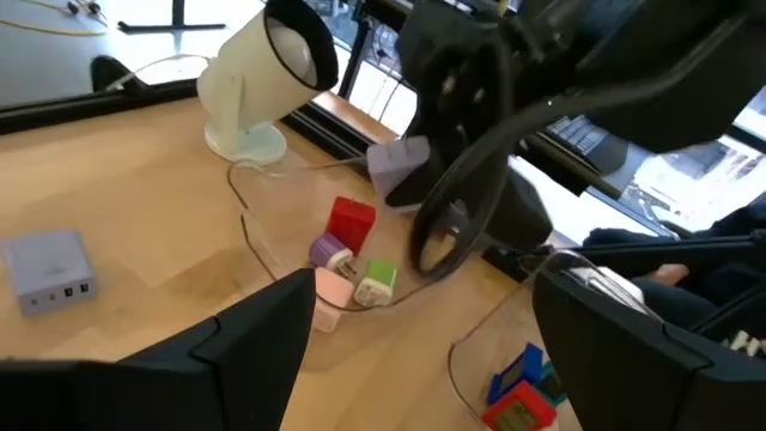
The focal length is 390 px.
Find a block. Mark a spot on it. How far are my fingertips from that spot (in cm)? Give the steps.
Where the fingertips would meet: pixel (422, 287), depth ≈ 11.0 cm
Block: pixel (333, 286), depth ≈ 35.8 cm
Forward = object depth - fingertip depth = 35.8 - 11.0 = 24.8 cm
Right of the fingertips ≈ -5.9 cm
Down from the fingertips ≈ 4.3 cm
Straight-line distance = √(forward² + right² + down²) = √(24.8² + (-5.9)² + 4.3²) = 25.9 cm
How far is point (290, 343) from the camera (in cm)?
8.8
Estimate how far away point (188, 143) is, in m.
0.478
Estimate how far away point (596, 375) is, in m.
0.079
